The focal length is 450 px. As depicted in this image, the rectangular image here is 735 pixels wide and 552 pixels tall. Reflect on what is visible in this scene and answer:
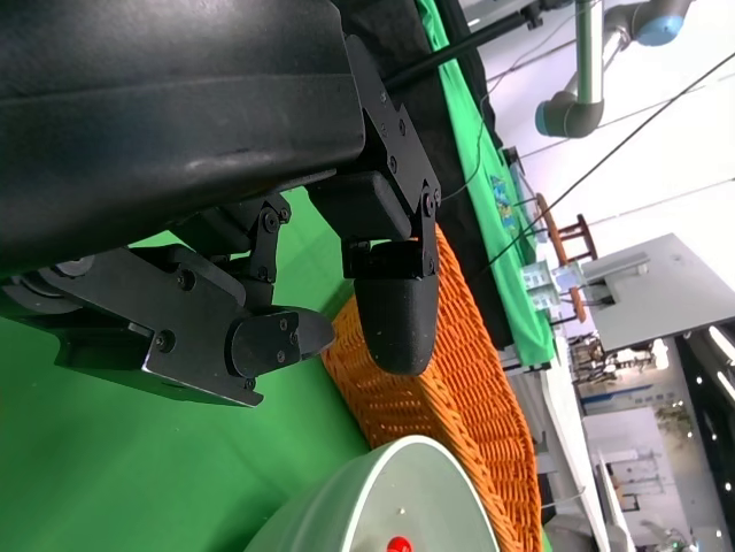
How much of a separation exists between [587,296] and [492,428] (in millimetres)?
1098

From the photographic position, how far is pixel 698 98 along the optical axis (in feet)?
5.480

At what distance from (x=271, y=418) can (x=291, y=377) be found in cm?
3.5

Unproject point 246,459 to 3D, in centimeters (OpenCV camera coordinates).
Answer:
(-7.1, 10.0, 24.5)

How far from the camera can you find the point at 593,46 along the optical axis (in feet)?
4.040

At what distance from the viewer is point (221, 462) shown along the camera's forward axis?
229mm

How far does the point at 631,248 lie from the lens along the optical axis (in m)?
1.472

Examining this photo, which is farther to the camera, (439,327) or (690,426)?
(690,426)

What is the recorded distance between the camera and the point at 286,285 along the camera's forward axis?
331 mm

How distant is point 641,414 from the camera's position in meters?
5.412

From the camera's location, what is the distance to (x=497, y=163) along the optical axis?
107.0 cm

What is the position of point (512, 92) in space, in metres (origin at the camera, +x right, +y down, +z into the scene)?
(0.542, -0.729, 1.764)

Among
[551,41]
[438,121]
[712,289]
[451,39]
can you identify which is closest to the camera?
[438,121]

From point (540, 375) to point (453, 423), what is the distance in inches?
32.23

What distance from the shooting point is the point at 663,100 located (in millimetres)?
1693

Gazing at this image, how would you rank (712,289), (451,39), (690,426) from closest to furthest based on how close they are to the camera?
(451,39) → (712,289) → (690,426)

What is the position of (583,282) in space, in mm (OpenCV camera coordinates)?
(450, 11, 966)

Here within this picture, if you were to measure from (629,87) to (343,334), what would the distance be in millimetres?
1853

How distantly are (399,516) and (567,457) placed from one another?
0.998 m

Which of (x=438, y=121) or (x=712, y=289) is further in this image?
(x=712, y=289)

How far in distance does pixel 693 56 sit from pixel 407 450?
2002mm

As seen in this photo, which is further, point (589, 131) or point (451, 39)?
point (589, 131)

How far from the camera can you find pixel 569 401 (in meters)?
1.300
